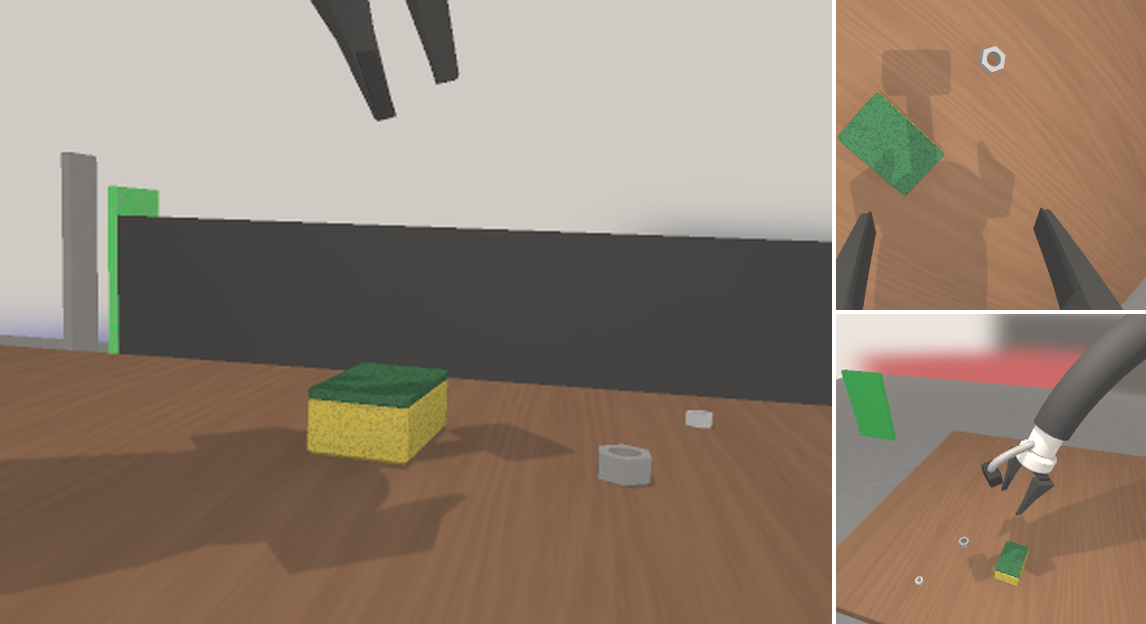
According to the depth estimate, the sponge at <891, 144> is 23.4 cm from the camera.
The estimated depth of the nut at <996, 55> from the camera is 28.3 cm.
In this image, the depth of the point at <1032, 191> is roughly 35.3 cm.
